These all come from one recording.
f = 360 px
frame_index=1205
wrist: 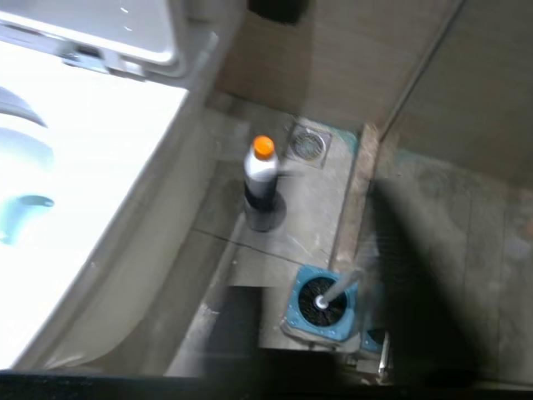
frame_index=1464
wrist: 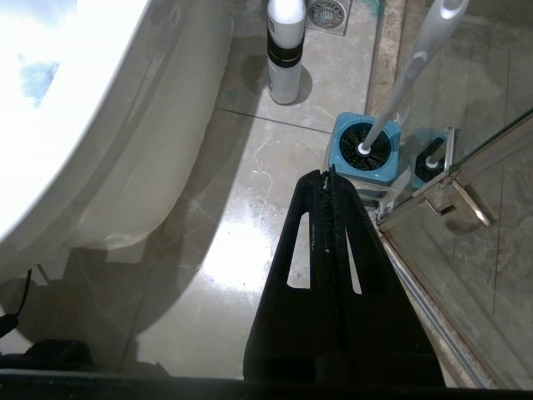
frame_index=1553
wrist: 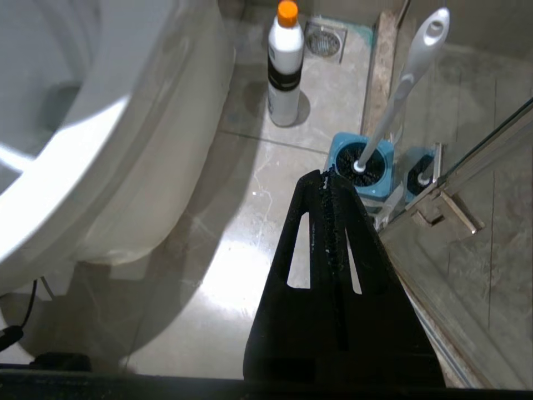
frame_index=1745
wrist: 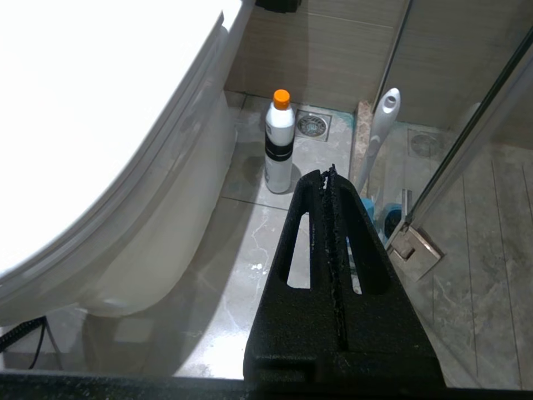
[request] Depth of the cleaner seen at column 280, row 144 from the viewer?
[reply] ~0.709 m.
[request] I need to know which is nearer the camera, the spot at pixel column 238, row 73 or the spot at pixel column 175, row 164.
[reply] The spot at pixel column 175, row 164.
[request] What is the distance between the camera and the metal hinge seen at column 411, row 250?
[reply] ~0.466 m.
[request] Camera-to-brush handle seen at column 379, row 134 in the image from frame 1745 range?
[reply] ~0.455 m.
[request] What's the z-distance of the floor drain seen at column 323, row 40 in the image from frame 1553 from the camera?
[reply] ~0.809 m.
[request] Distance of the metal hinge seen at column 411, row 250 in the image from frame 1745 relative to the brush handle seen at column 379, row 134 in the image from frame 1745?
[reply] ~0.161 m.
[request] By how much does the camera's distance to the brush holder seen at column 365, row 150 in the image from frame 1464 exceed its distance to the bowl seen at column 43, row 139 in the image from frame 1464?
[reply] ~0.239 m.
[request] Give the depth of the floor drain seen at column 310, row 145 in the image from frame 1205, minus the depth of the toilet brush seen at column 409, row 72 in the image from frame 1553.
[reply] 0.476 m.
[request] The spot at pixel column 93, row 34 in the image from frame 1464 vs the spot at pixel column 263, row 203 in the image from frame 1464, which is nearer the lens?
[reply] The spot at pixel column 93, row 34 in the image from frame 1464.
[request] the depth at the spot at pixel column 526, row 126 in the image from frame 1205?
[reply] ~0.634 m.
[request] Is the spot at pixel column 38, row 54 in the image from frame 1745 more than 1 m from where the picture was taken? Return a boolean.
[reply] False
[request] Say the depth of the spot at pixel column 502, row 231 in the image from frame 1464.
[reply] ~0.325 m.
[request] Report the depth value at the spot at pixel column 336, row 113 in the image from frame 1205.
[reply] ~0.811 m.
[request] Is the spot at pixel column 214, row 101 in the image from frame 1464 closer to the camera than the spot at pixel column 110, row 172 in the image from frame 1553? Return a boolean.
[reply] False
